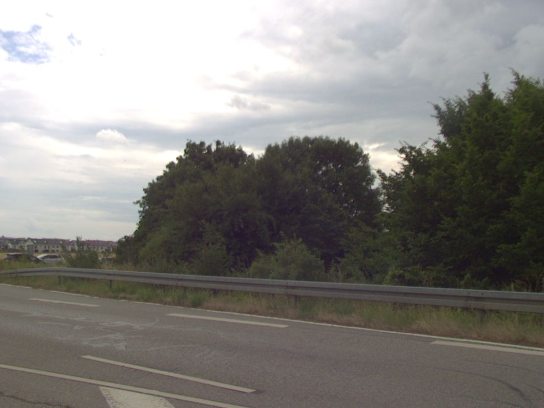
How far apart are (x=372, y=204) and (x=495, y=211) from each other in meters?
18.5

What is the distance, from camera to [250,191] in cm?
2266

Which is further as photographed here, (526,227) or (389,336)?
(526,227)

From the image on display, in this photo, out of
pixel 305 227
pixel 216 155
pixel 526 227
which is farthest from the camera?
pixel 216 155

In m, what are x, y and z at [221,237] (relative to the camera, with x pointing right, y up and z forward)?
(-2.13, -1.37, 22.71)

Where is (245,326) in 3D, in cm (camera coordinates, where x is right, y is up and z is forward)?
(-49, -220, 1002)

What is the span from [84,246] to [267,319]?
1546 cm

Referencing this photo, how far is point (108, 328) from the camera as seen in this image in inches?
389

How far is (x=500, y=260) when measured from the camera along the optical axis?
14.6m

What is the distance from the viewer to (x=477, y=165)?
53.0 ft

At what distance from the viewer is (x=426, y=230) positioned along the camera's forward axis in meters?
18.3

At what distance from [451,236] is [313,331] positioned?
293 inches

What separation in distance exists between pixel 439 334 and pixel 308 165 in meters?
25.7

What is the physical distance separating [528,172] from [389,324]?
811cm

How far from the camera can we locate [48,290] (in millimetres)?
19140

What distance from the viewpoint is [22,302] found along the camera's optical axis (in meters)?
14.9

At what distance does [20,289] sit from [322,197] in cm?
1483

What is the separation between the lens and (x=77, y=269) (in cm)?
2311

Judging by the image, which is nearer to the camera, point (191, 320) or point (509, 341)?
point (509, 341)

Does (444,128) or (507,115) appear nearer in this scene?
(507,115)

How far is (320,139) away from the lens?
122ft

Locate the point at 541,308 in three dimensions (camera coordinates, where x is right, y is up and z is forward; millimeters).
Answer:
(4134, -1570, 8807)

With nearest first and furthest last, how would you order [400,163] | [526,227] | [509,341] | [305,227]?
[509,341] → [526,227] → [400,163] → [305,227]
